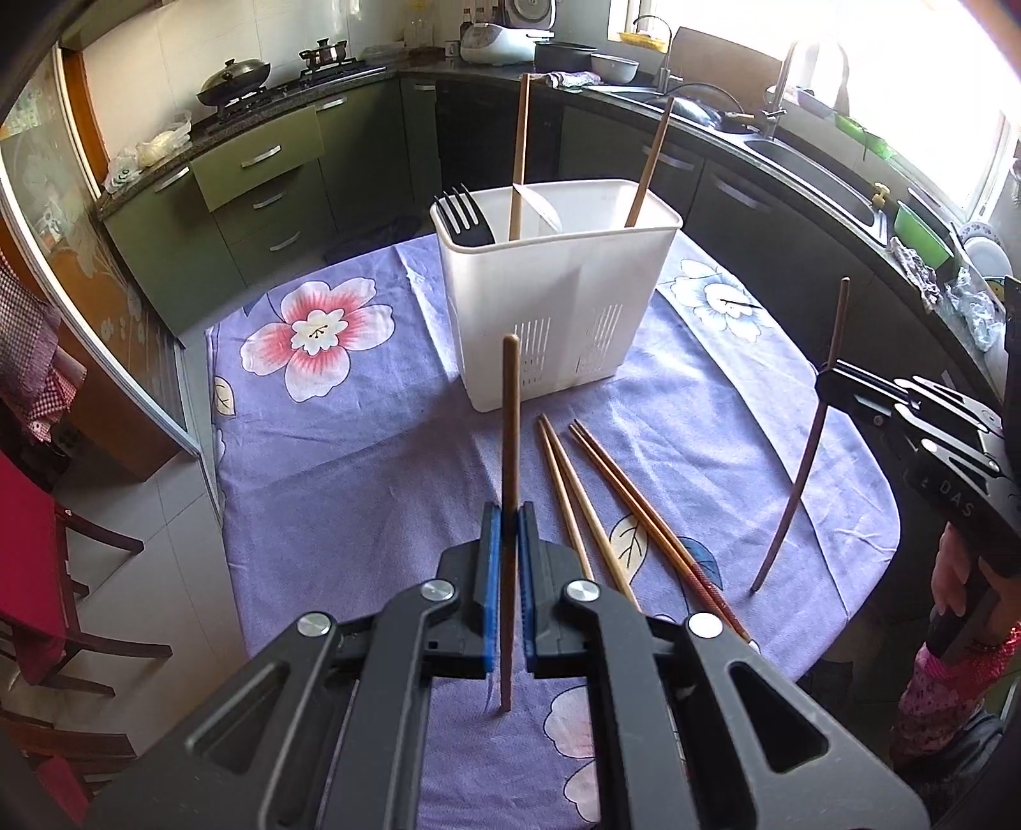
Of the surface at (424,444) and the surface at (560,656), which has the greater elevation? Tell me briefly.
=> It's the surface at (560,656).
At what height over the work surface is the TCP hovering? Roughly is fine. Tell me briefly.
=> I'd estimate 14 centimeters.
